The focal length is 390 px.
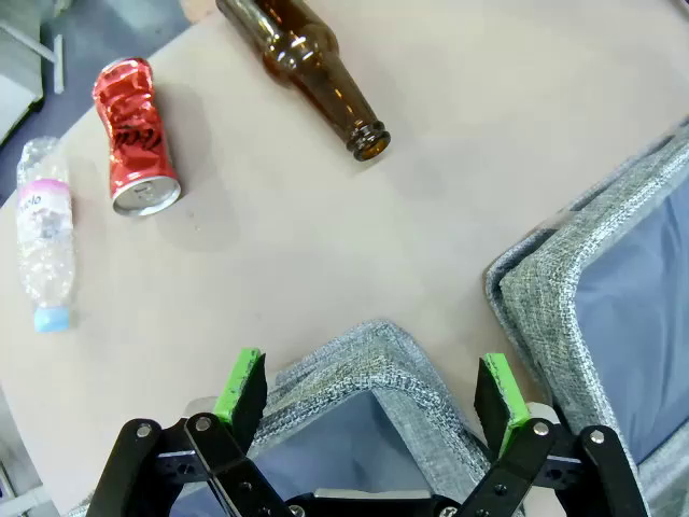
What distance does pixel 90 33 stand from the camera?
4.076 feet

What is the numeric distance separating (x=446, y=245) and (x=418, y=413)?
0.104 meters

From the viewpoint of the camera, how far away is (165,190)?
0.260m

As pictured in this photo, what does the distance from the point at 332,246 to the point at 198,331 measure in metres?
0.112

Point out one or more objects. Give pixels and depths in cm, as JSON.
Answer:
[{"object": "red can", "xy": [135, 134], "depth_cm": 23.3}]

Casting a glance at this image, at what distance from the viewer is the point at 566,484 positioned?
0.086 meters

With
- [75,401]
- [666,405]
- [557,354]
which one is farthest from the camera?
[75,401]

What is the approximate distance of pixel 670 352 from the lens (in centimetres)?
20.2

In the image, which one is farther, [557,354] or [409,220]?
[409,220]

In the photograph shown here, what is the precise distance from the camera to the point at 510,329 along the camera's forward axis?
0.222 meters

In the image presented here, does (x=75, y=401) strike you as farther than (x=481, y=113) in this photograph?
Yes

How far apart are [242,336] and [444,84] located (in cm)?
22.4

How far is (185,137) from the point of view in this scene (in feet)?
0.907

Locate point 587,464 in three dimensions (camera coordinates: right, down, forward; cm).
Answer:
(6.4, 5.3, 7.9)

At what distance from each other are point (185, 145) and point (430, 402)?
25.4 cm

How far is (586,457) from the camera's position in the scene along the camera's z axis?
8.0 centimetres

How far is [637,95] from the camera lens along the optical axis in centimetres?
22.6

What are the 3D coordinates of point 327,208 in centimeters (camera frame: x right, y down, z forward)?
(-1.1, -3.7, 25.4)
